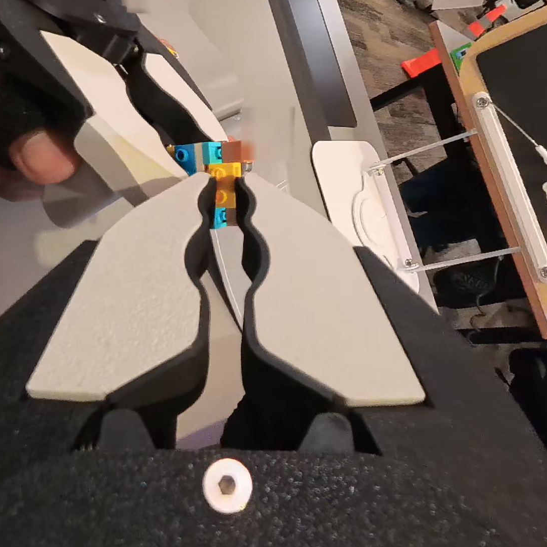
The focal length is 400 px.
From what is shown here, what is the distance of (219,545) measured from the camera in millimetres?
51

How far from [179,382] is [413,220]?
2.318m

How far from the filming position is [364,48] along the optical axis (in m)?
2.664

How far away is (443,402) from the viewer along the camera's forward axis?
0.072m

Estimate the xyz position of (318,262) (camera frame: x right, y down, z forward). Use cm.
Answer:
(0.9, -0.4, 9.4)

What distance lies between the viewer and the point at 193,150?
0.141 meters

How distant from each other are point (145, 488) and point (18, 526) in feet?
0.047

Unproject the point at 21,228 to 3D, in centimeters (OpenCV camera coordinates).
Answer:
(-15.7, -2.9, 23.3)

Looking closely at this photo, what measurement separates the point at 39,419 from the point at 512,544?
2.46 inches

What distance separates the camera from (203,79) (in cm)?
33.6

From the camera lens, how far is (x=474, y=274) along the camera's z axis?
2303mm

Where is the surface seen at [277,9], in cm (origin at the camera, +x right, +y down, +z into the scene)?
(0.5, -34.6, 47.6)

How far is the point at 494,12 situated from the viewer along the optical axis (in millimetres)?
2775

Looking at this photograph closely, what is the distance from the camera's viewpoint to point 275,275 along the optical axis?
89 mm

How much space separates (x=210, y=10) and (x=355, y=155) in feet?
0.859

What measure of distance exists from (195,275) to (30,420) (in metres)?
0.047

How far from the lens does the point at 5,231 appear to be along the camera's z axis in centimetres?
22.6
